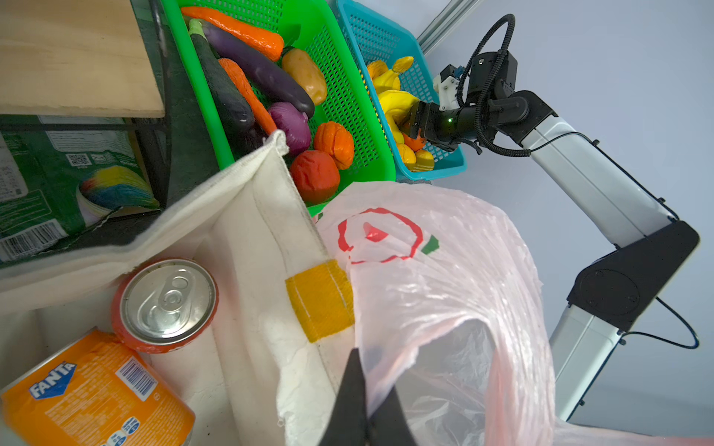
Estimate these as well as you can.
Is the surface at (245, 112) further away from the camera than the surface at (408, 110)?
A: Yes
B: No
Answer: B: No
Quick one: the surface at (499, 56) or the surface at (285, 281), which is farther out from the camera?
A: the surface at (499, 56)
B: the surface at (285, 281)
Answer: A: the surface at (499, 56)
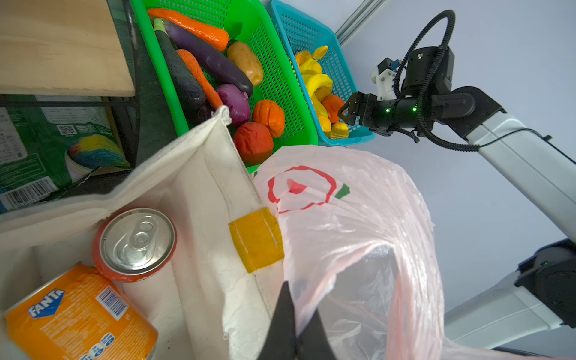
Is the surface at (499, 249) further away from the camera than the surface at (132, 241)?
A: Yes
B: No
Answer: A: Yes
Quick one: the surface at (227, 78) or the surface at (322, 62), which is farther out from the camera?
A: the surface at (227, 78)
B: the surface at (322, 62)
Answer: B: the surface at (322, 62)
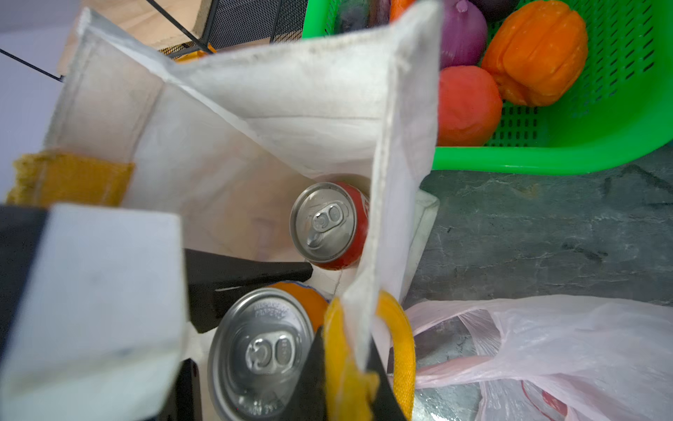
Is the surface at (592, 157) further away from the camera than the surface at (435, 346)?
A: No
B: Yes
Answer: A: No
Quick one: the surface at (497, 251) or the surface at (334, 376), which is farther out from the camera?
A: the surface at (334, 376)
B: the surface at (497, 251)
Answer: B: the surface at (497, 251)
